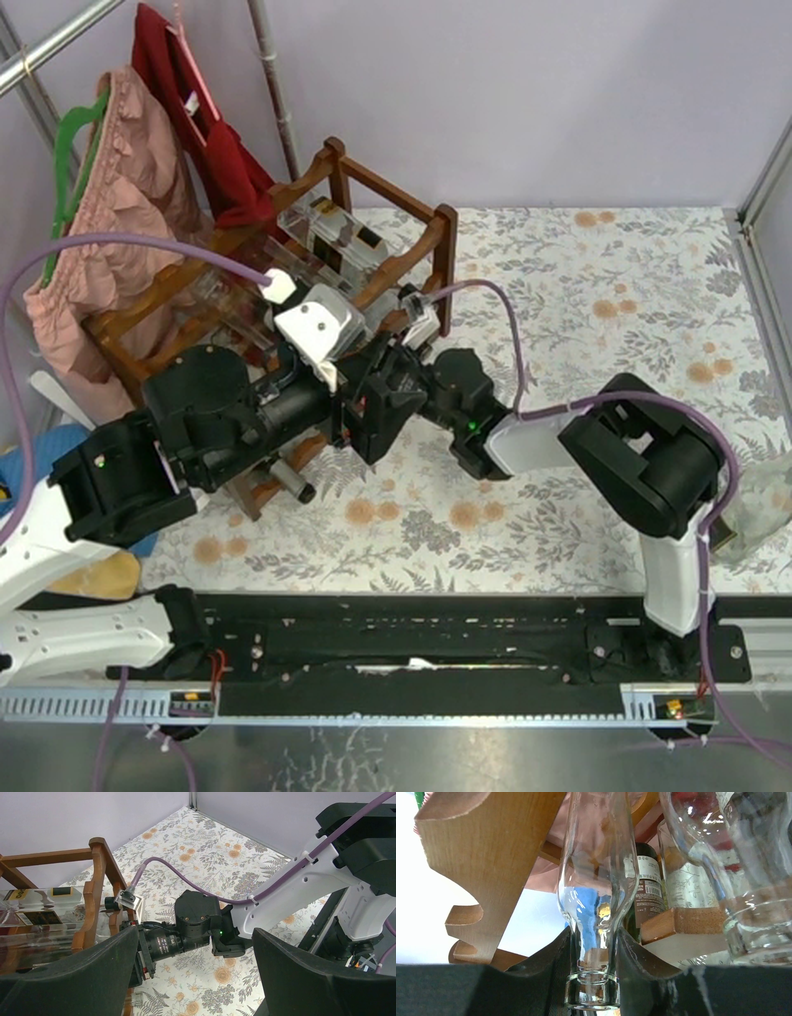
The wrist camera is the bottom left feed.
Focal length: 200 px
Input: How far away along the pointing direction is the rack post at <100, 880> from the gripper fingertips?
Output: Approximately 19.2 centimetres
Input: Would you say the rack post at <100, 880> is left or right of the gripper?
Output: Left
